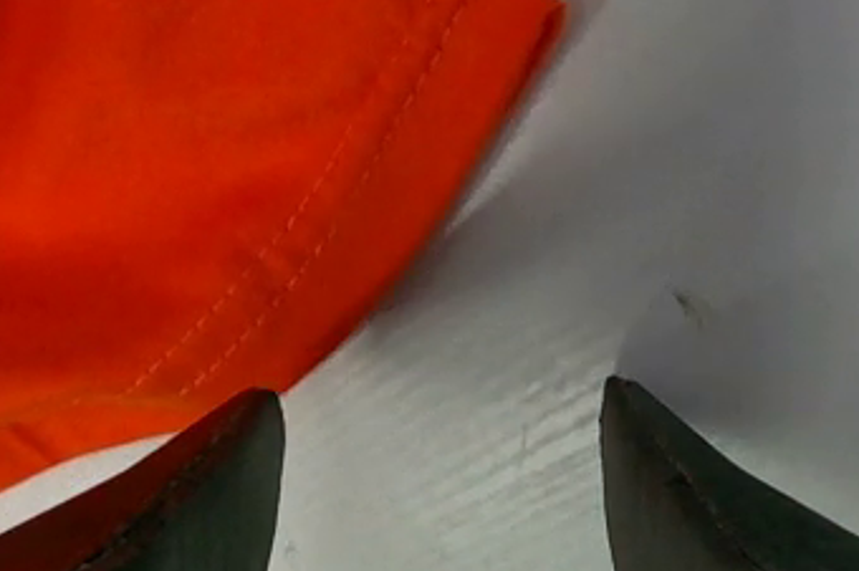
I need the distance from the fingertips to the orange-red t-shirt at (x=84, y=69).
about 0.076 m

